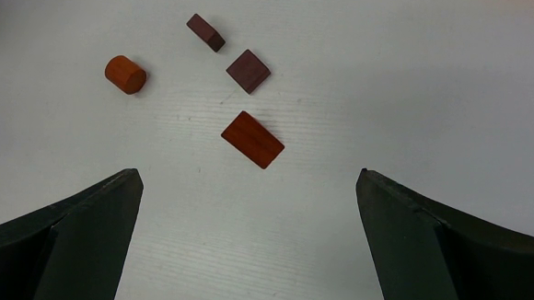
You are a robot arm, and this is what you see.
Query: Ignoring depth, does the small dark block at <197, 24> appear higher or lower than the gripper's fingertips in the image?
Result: Higher.
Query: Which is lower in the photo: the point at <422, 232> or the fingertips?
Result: The point at <422, 232>.
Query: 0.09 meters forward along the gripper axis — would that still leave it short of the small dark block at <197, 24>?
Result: Yes.
